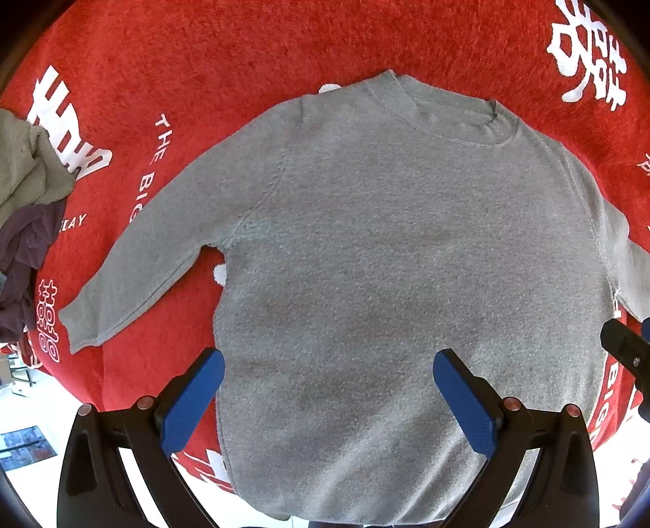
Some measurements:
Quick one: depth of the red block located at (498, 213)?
This photo doesn't show any red block.
